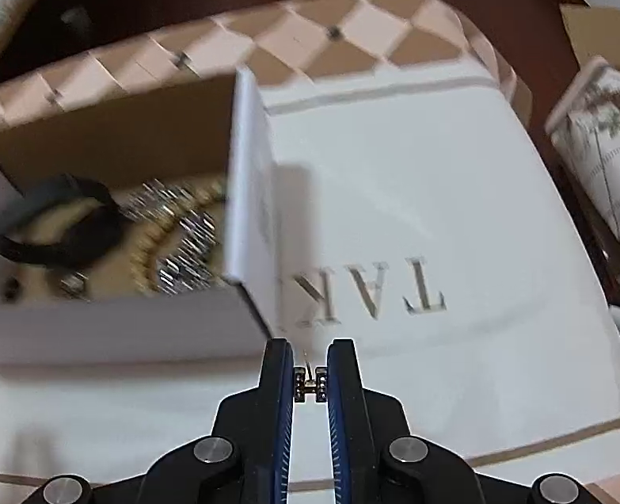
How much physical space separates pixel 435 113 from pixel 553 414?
19.2 cm

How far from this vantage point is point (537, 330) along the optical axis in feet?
0.701

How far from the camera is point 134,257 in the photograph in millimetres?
260

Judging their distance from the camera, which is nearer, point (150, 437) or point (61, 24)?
point (150, 437)

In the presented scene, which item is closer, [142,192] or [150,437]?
[150,437]

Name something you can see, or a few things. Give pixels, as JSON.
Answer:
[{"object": "tiny earring", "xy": [310, 386]}]

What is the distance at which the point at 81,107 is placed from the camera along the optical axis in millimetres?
241

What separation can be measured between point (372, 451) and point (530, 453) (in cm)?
14.8

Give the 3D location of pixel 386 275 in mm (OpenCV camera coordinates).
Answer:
(38, 12, 241)

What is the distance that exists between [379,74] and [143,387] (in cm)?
24.7

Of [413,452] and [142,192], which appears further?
[142,192]

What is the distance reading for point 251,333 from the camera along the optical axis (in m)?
0.205

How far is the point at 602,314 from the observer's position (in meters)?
0.213

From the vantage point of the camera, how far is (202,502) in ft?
0.212

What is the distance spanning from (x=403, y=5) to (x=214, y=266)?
0.268 metres

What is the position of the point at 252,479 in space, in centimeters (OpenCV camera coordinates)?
(-0.9, 3.6, 7.1)

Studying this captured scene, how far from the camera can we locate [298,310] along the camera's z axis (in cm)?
23.7

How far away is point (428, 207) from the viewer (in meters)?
0.258
